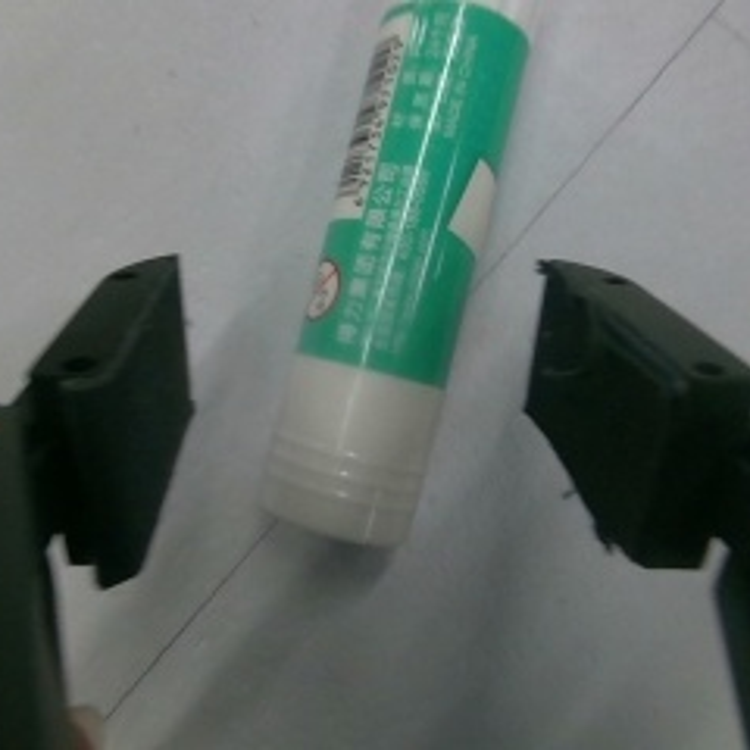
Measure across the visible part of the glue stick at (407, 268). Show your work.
Real span ≈ 2.3 cm
Edges: (322, 246), (470, 285)
Apparent span = √((470 − 322)² + (285 − 246)²) = 153 px
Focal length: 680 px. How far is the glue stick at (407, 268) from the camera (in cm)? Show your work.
Depth = focal length × real span ÷ apparent span = 680 × 2.3 ÷ 153 = 10.2 cm
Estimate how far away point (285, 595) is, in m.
0.122
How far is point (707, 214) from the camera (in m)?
0.118
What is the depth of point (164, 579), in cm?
12.3
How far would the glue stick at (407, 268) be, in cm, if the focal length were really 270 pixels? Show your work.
Depth = focal length × real span ÷ apparent span = 270 × 2.3 ÷ 153 = 4.1 cm
